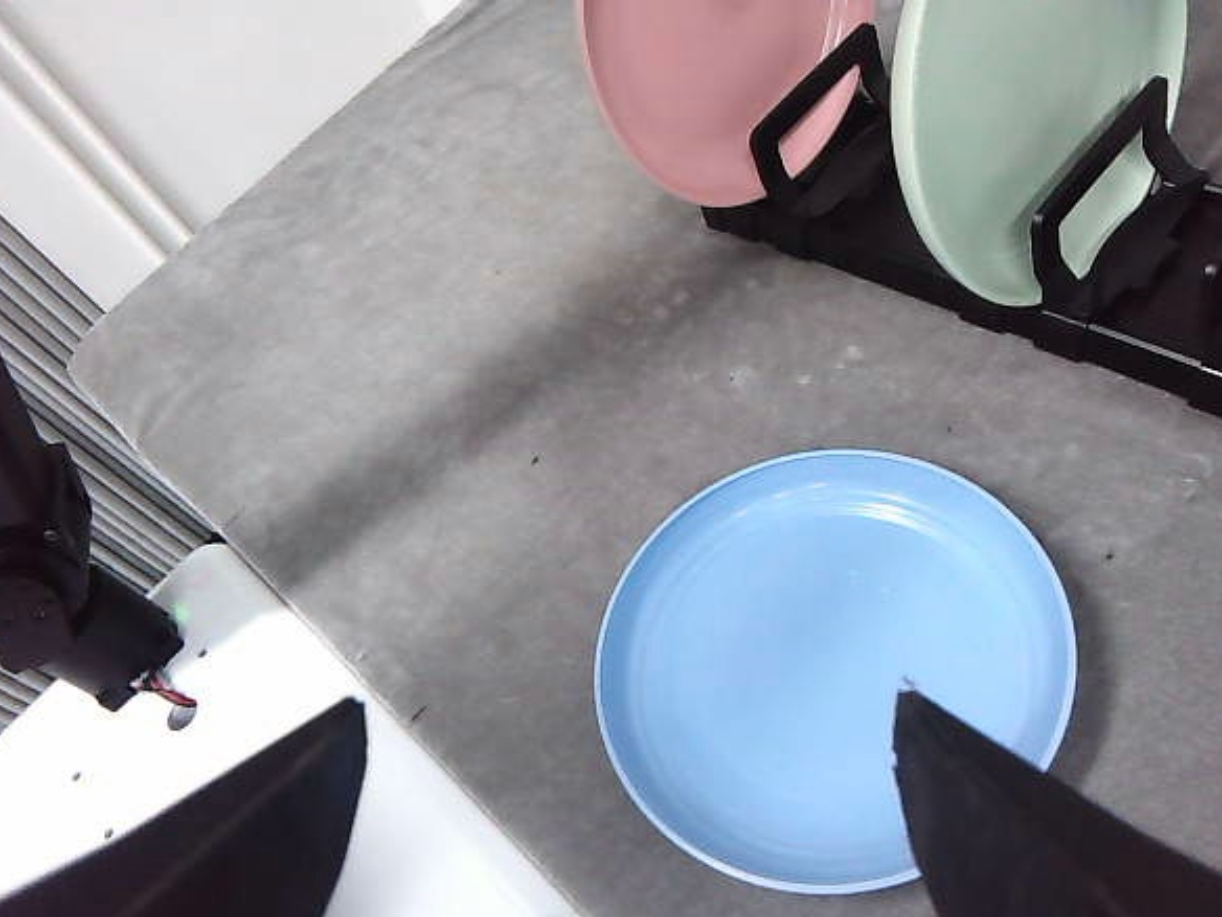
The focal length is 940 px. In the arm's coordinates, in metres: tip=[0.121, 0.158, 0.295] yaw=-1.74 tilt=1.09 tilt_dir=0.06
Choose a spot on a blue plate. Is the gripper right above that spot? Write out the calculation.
Blue plate: pixel (833, 671)
Spot straight below the gripper: below the image
Error right in the image ~ -0.014 m
Error up in the image ~ 0.144 m
Image right, in the arm's axes = (cos(yaw), sin(yaw)) = (cos(-1.74), sin(-1.74)) = (-0.168, -0.986)
Image up, in the arm's axes = (-sin(yaw), cos(yaw)) = (0.986, -0.168)
Move = error right * image right + error up * image up = -0.014 * (-0.168, -0.986) + 0.144 * (0.986, -0.168) = (0.144, -0.010) m
Goal = tip + move = (0.121, 0.158) + (0.144, -0.010) = (0.265, 0.148) m
Length of the move = sqrt(0.144**2 + (-0.010)**2) = 0.144 m
Lined up (within 0.02 m)? 0.144 >= 0.02, so no
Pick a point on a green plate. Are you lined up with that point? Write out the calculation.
Green plate: pixel (1022, 126)
Spot straight below the gripper: below the image
Error right in the image ~ 0.120 m
Error up in the image ~ 0.357 m
Image right, in the arm's axes = (cos(yaw), sin(yaw)) = (cos(-1.74), sin(-1.74)) = (-0.168, -0.986)
Image up, in the arm's axes = (-sin(yaw), cos(yaw)) = (0.986, -0.168)
Move = error right * image right + error up * image up = 0.120 * (-0.168, -0.986) + 0.357 * (0.986, -0.168) = (0.332, -0.178) m
Goal = tip + move = (0.121, 0.158) + (0.332, -0.178) = (0.453, -0.020) m
Length of the move = sqrt(0.332**2 + (-0.178)**2) = 0.377 m
Lined up (within 0.02 m)? 0.377 >= 0.02, so no
